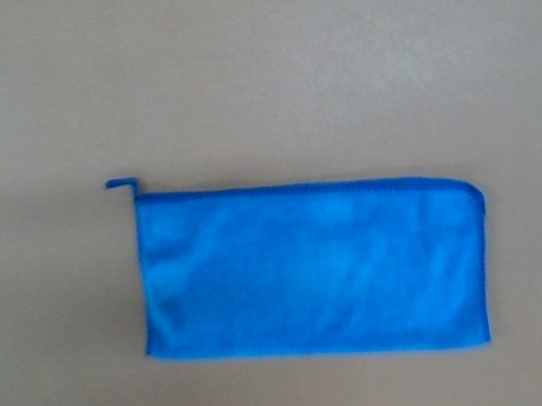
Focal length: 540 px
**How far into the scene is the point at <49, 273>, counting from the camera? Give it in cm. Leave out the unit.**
49.6

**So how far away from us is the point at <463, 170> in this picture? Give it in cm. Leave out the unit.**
46.1

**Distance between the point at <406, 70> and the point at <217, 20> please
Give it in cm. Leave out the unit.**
16.1

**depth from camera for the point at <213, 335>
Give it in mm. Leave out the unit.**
488

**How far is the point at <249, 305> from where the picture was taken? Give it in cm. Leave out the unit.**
48.5

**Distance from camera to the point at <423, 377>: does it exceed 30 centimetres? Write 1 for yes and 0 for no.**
1

